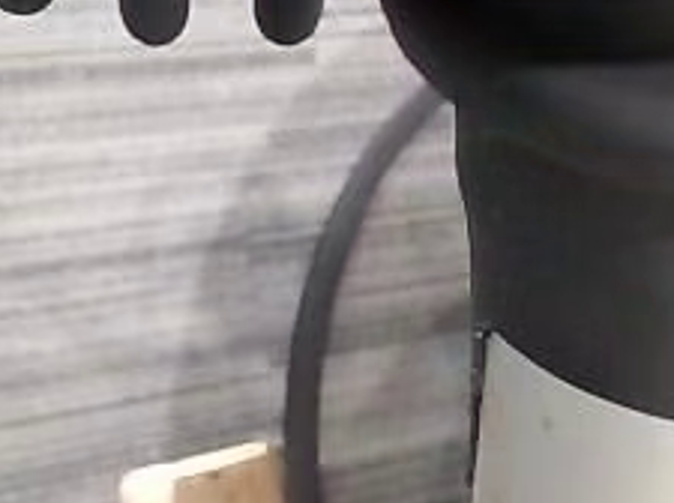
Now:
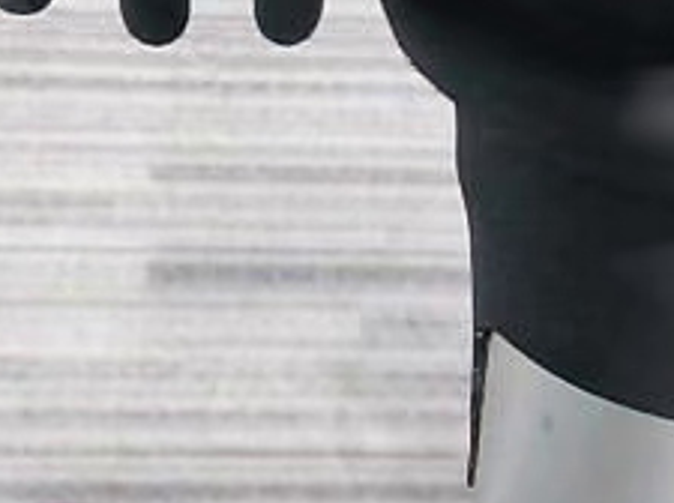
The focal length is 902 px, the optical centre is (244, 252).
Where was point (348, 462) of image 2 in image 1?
out of view
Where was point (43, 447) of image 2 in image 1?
out of view
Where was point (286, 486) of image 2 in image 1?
out of view
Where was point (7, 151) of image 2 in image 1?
out of view
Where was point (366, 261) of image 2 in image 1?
out of view
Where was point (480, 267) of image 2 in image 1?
on the gripper
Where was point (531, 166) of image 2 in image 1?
on the gripper
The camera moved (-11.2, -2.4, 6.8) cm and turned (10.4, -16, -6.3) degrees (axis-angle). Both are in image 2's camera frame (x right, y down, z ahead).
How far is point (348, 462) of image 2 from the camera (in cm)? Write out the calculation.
In image 1: out of view, so can't triangulate
Estimated depth ≈ 52.1 cm
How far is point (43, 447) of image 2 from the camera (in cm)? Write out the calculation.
In image 1: out of view, so can't triangulate
Estimated depth ≈ 52.1 cm
